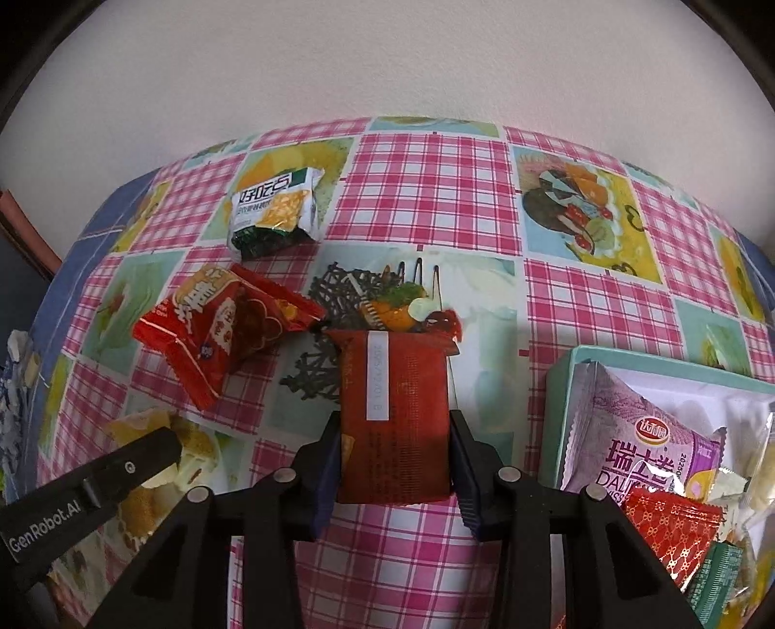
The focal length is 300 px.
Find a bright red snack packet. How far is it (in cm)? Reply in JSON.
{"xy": [218, 324], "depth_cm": 10.3}
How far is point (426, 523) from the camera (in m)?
0.107
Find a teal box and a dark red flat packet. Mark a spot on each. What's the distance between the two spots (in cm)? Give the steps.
Teal box: at (562, 387), depth ≈ 9.9 cm
Dark red flat packet: at (395, 387), depth ≈ 10.7 cm
Offset in the image plane ≈ 6.4 cm
Depth offset = 10.7 − 9.9 = 0.8 cm
Distance = √(offset in the image plane² + depth offset²) = √(6.4² + 0.8²) = 6.4 cm
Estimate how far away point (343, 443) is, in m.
0.100
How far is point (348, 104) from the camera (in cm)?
22.6
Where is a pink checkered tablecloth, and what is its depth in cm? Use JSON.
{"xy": [436, 193], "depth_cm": 18.2}
